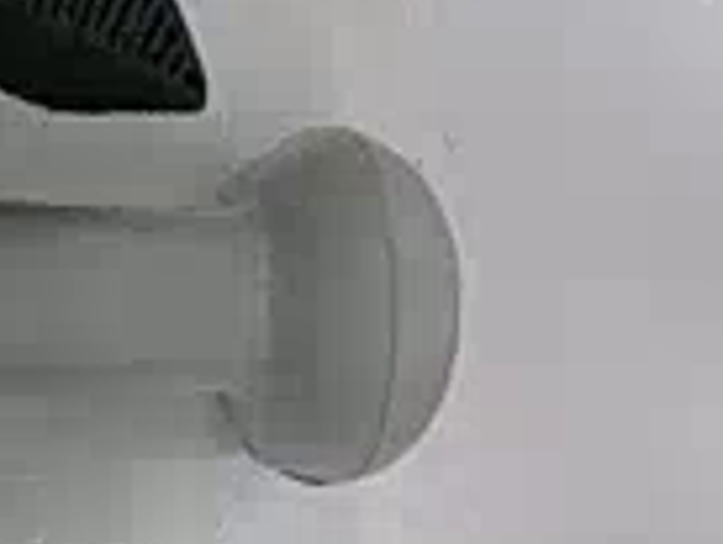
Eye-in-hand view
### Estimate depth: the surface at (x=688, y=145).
About 16.1 in from the camera.

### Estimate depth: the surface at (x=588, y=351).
About 14.2 in from the camera.

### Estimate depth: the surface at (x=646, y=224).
About 15.2 in from the camera.

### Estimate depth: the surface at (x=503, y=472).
About 13.1 in from the camera.

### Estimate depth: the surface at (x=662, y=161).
About 15.5 in from the camera.

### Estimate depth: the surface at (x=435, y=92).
About 12.6 in from the camera.

